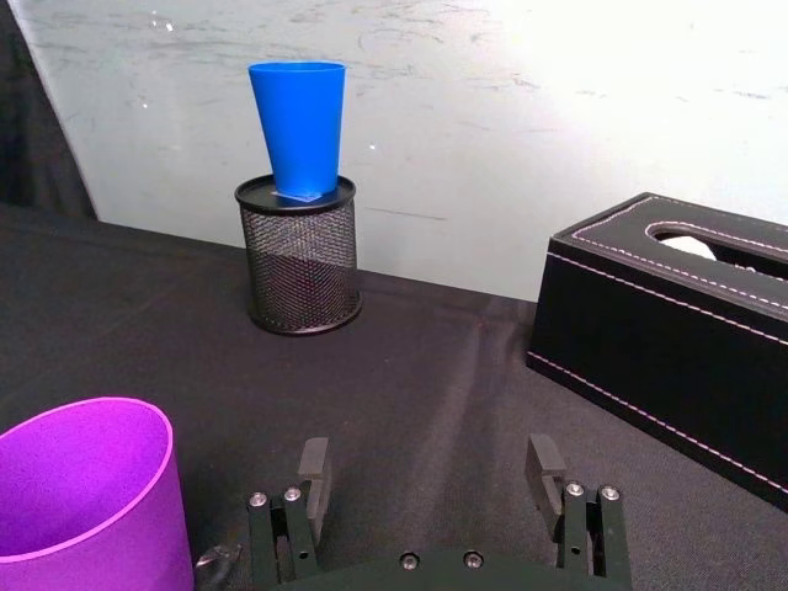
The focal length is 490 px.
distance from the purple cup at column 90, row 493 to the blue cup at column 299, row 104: 0.23 metres
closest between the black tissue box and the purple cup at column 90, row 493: the purple cup
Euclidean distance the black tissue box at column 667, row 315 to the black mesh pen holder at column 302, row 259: 0.22 metres
